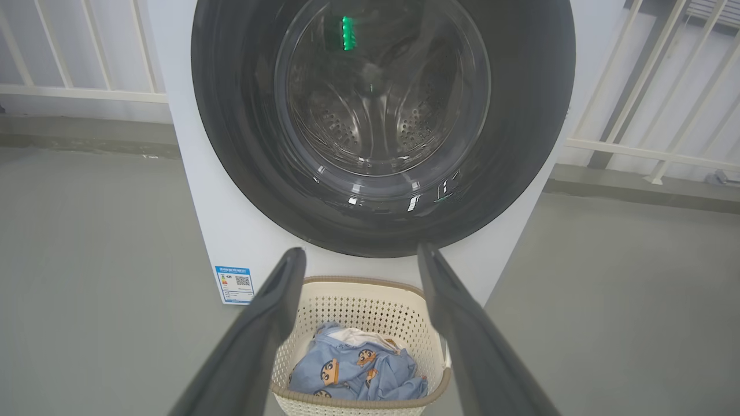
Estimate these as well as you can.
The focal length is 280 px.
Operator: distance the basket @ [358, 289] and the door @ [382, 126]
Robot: 300 millimeters
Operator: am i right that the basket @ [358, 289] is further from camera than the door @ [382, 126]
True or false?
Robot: True
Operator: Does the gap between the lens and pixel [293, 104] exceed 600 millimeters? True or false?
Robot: False
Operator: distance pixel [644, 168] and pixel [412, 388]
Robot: 1614 millimeters
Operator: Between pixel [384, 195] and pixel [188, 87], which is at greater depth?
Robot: Pixel [384, 195]
